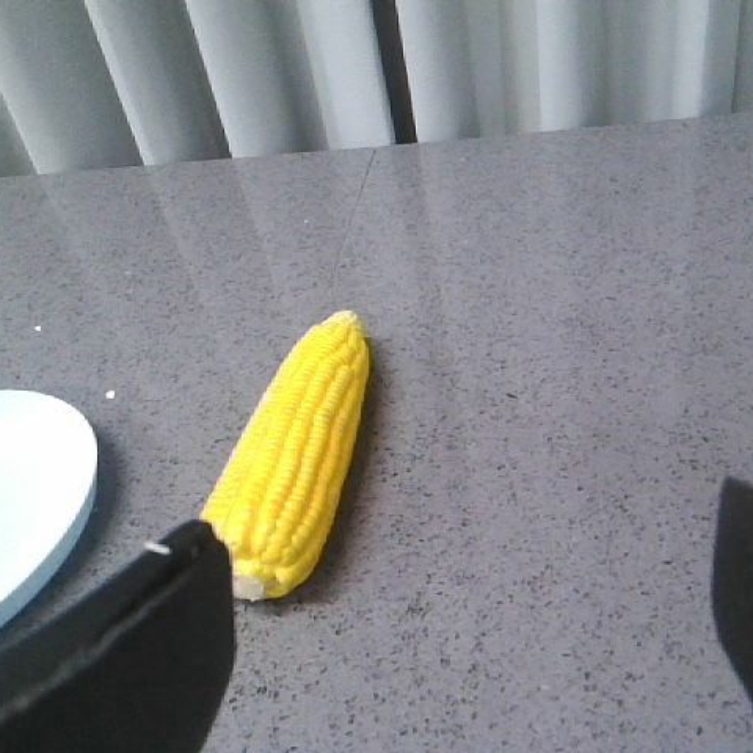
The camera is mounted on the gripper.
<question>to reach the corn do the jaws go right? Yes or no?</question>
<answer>No.</answer>
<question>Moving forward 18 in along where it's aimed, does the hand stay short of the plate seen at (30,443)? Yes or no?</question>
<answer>No.</answer>
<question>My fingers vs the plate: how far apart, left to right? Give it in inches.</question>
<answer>Left 9.1 in.</answer>
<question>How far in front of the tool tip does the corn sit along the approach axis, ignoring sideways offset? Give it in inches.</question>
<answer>About 6.6 in.</answer>
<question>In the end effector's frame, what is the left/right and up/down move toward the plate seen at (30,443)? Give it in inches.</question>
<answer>Left 9.1 in, down 4.5 in.</answer>
